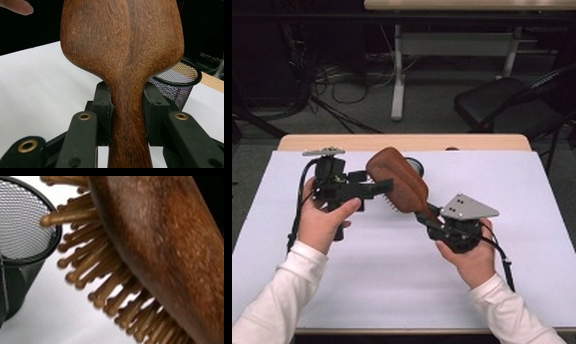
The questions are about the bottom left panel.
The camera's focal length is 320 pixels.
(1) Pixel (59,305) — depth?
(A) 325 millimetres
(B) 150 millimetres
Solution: (A)
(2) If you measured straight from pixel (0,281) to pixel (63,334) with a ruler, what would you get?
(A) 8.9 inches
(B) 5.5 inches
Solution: (A)
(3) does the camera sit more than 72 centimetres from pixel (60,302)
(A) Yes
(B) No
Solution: (B)
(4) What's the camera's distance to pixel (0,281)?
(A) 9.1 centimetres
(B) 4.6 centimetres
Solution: (A)
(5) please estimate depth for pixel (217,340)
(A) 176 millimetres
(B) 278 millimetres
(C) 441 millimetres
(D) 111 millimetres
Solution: (D)
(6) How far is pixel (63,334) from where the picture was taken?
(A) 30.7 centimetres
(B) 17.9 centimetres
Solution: (A)
